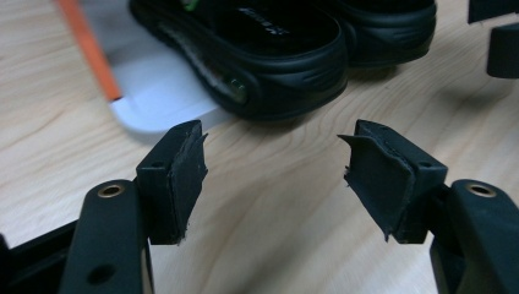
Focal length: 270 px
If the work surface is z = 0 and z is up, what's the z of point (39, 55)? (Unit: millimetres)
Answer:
About 0 mm
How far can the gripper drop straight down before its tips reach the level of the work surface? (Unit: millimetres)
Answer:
About 28 mm
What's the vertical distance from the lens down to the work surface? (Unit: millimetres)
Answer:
About 113 mm
